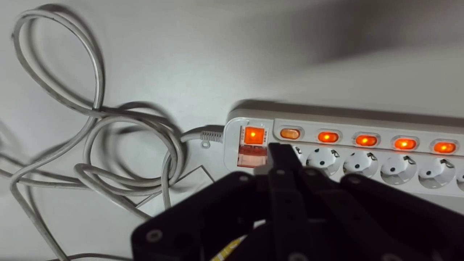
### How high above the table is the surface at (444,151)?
0.041 m.

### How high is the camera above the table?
0.321 m.

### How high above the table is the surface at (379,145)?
0.041 m.

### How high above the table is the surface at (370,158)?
0.031 m.

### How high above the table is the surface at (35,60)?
0.000 m.

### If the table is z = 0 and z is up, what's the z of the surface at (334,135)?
0.039 m.

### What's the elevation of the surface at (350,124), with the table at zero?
0.036 m.

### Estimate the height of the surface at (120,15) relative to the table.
0.000 m.

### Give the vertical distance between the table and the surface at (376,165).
0.040 m.

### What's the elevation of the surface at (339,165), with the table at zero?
0.041 m.

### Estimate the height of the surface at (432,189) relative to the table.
0.043 m.

